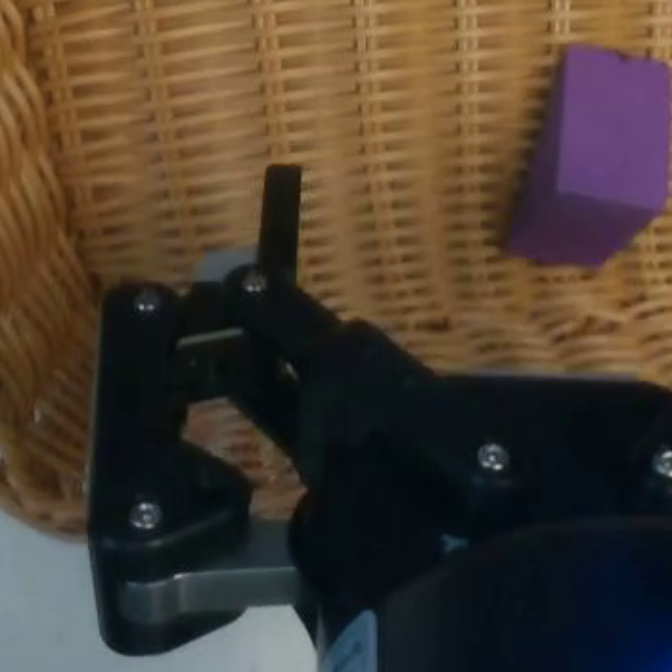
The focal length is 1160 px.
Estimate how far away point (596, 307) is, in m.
0.341
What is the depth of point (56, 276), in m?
0.310
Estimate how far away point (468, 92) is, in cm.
31.7
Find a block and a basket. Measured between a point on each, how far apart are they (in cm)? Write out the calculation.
Block: pixel (602, 167), depth ≈ 30.6 cm
Basket: pixel (79, 71), depth ≈ 30.8 cm
Offset across the image ≈ 14.0 cm
Depth offset = 30.8 − 30.6 = 0.2 cm
Straight-line distance = √(offset across the image² + depth offset²) = √(14.0² + 0.2²) = 14.0 cm
